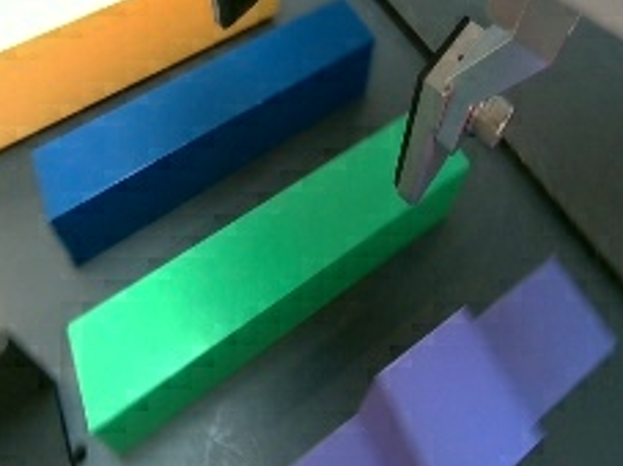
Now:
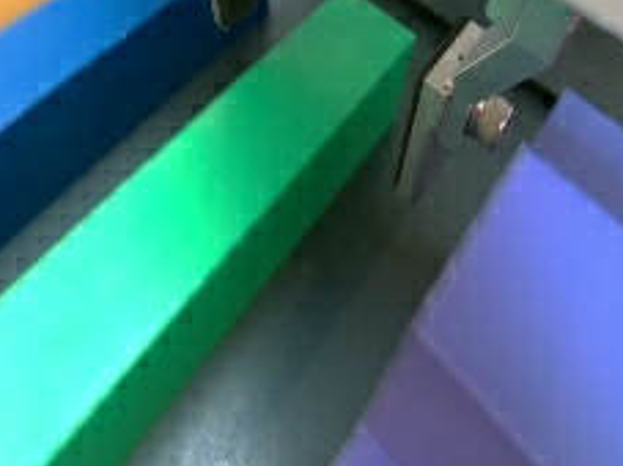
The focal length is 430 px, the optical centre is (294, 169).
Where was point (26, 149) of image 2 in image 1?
[186, 163]
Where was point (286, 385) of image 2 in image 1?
[325, 380]
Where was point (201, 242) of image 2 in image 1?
[288, 270]
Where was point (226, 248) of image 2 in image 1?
[303, 279]
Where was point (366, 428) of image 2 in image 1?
[359, 418]
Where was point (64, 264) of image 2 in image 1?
[205, 254]
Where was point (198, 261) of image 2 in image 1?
[284, 282]
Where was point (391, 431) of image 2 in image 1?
[369, 422]
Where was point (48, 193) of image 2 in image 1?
[192, 191]
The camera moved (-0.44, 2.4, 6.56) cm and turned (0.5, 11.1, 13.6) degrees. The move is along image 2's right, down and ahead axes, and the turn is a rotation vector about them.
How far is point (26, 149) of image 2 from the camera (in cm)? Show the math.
In image 1: (186, 163)
Lens distortion: small
With the camera's turn undone = (186, 163) rotated by (-0.5, -11.1, -13.6) degrees = (95, 204)
Shift in x = 95 - 26 = 69 px
Pixels from centre = 95 - 294 = -199 px
Depth = (focal length * move right - pixels from centre * move ahead) / shift = (430 * (-0.44) - (-199) * 6.56) / 69 = (-189.2 - (-1305.44)) / 69 = 1116.24 / 69 = 16.2 cm
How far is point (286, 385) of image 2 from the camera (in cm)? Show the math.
In image 1: (325, 380)
Lens distortion: small, but non-square pixels can throw off triangulation
Depth by eye ≈ 14.4 cm
